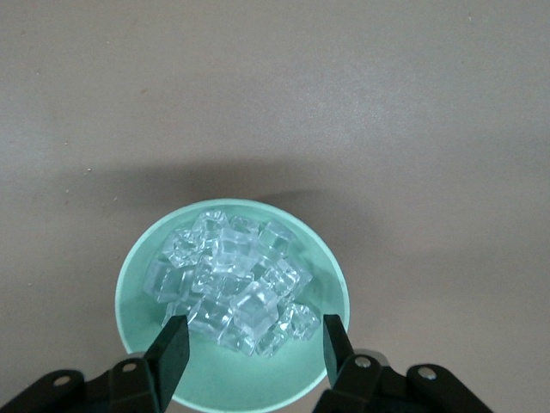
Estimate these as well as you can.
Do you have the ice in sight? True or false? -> true
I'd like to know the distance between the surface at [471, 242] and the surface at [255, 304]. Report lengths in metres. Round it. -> 0.16 m
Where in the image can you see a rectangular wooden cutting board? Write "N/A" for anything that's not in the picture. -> N/A
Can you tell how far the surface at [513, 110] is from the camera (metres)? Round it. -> 0.22 m
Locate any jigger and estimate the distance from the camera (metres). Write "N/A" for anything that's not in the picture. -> N/A
